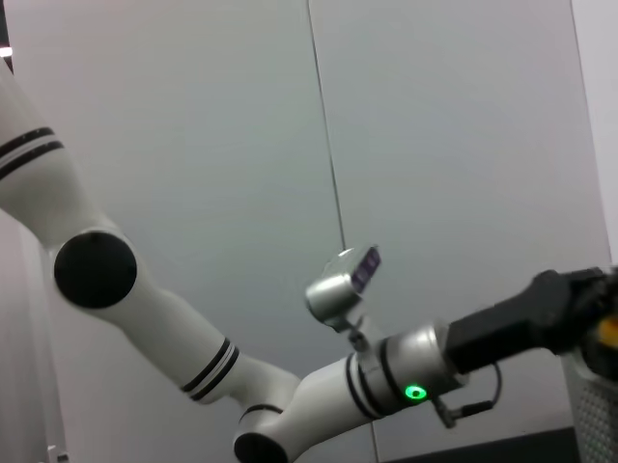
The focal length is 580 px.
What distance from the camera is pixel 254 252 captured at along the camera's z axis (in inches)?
30.72

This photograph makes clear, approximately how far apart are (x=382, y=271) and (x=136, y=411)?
1.213 feet

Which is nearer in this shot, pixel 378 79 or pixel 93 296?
pixel 93 296

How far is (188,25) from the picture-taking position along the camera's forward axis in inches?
31.11

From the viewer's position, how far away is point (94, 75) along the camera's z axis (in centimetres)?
76.8

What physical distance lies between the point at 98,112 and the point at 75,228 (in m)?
0.34

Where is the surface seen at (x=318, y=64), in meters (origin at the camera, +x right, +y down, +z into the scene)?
(0.004, -0.234, 0.808)

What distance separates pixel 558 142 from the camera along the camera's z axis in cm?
84.3

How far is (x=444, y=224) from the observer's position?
32.10 inches

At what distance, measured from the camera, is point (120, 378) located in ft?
2.48

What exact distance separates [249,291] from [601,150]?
1.750 ft

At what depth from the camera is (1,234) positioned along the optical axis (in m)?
2.45

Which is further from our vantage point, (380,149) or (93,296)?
(380,149)

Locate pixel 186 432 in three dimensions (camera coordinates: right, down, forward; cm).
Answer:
(-16.6, 25.8, 76.3)

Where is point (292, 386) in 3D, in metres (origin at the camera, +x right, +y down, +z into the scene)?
(-0.021, 0.141, 0.539)

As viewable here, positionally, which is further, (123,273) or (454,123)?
(454,123)

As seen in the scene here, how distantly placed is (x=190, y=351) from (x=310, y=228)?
0.32 metres

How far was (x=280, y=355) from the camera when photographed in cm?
77.7

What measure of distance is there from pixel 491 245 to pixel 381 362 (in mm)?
397

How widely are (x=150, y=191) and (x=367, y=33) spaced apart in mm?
369

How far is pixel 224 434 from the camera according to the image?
769 mm
